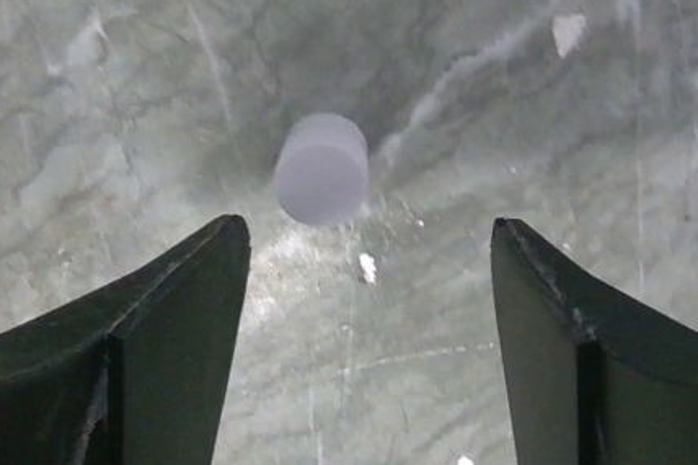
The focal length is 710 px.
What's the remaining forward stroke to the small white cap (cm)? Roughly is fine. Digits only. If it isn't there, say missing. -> 1
